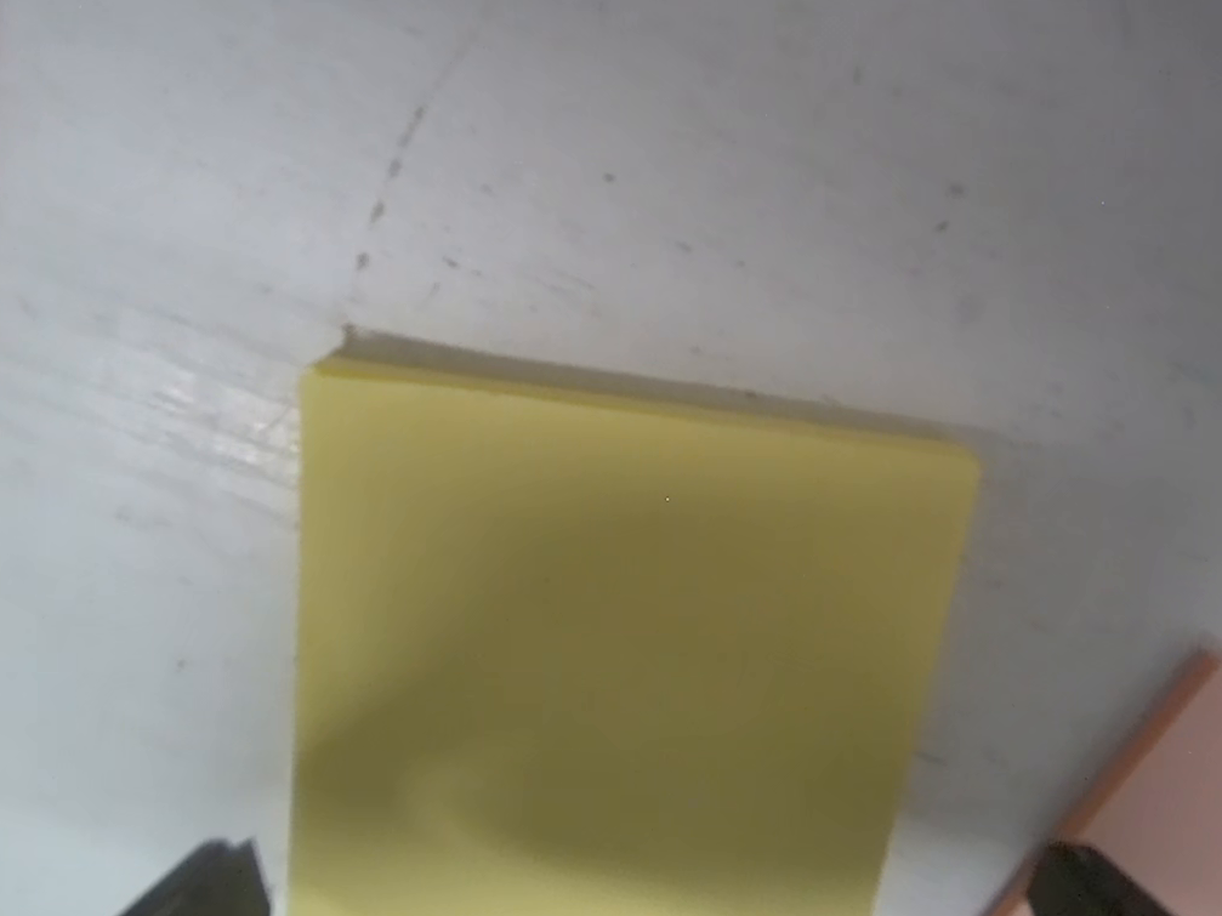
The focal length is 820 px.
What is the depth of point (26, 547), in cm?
10.1
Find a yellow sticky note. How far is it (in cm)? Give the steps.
Position in the image: (624, 603)
Edges: (299, 662), (913, 747)
Size in the image = sqrt((913 - 299)^2 + (747 - 662)^2) = 620 px
True size: about 7.7 cm
Distance from the camera = focal length * true size / size in the image = 820 * 7.7 / 620 = 10.2 cm
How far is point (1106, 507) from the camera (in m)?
0.10
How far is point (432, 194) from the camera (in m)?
0.09
